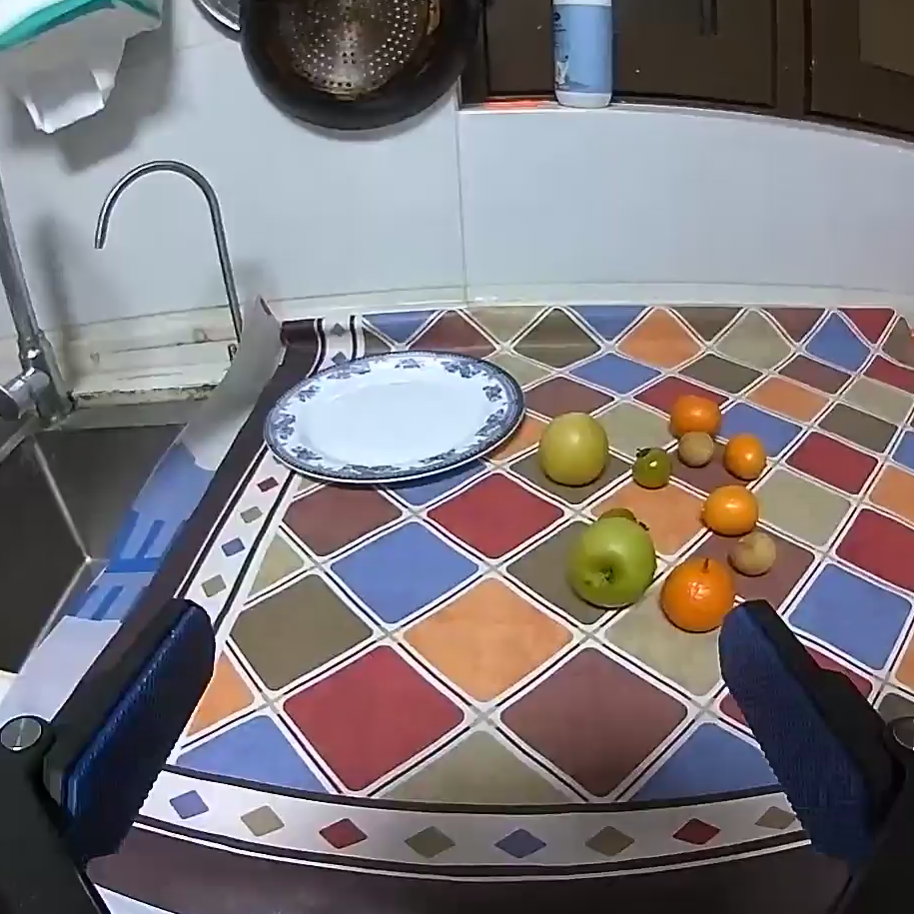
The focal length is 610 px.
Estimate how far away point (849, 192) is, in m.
0.565
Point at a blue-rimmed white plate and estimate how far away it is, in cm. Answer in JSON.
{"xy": [404, 416], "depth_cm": 52.8}
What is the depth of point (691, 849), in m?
0.200
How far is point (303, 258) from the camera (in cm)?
62.4
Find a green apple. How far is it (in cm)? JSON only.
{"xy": [614, 555], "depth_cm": 31.4}
